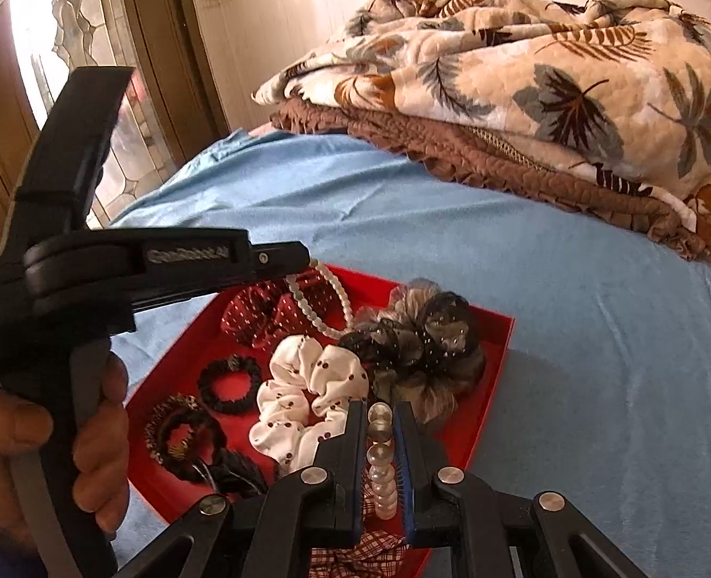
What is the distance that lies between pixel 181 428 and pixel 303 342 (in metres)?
0.120

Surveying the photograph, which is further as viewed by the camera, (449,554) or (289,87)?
(289,87)

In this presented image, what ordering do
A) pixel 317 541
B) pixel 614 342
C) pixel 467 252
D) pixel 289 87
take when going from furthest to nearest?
pixel 289 87 > pixel 467 252 > pixel 614 342 > pixel 317 541

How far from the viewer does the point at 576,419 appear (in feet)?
0.605

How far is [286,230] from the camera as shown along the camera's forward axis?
1.274 ft

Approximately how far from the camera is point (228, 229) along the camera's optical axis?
0.115 m

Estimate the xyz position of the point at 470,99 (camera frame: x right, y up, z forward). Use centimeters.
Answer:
(13.9, 24.2, 34.8)

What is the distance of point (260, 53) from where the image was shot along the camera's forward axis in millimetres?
826

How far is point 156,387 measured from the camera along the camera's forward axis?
0.226 m

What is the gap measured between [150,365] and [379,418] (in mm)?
260

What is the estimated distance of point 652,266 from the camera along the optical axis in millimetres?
275

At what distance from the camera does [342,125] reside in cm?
55.0

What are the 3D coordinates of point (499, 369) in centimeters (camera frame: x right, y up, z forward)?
(9.1, -5.0, 19.0)

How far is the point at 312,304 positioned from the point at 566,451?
0.741 feet

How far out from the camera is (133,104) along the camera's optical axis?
0.711 meters

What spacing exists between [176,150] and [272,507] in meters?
1.147

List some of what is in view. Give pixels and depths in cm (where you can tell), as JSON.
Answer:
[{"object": "red dotted scrunchie", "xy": [257, 314], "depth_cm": 26.2}, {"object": "white scrunchie", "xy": [306, 389], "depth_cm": 21.3}, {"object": "pearl bracelet", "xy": [322, 298]}, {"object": "red tray", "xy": [493, 378]}]

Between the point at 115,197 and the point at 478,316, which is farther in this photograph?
the point at 115,197
